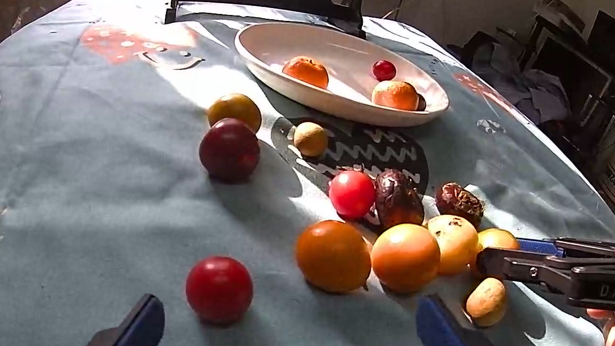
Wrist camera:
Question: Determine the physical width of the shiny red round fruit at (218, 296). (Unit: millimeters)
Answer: 29

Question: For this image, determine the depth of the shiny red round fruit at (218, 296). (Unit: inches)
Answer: 5.1

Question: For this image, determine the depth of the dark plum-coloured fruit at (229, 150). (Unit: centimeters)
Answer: 19.6

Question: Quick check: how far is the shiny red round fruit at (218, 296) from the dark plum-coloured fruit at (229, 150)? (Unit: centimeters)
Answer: 9.7

